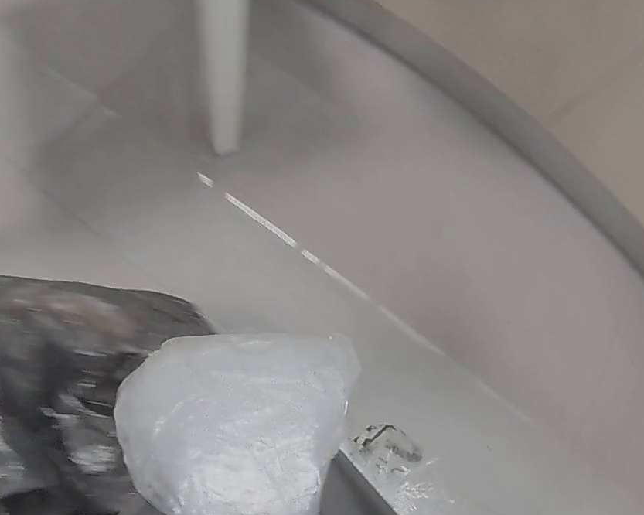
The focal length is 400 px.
Input: Can you measure the surface at (x=543, y=373) to the surface at (x=342, y=74)? Measure in m. No need to be exact.
Output: 0.50 m
Input: which is deeper the surface at (x=543, y=373) or the surface at (x=27, y=192)
Output: the surface at (x=543, y=373)
Input: Depth-wise, the surface at (x=47, y=230) or the surface at (x=400, y=279): which comes first?
Output: the surface at (x=47, y=230)
Input: Tell me which of the surface at (x=400, y=201) and the surface at (x=189, y=210) sits nearer to the lens.
Output: the surface at (x=189, y=210)
Input: What's the distance to the surface at (x=342, y=74) from the camera position? Measure in m. No need to be exact.
Output: 0.54 m
Input: Can you estimate how far the surface at (x=27, y=192) is from the surface at (x=47, y=230)? Measure in m. No need to be exact.
Output: 0.06 m
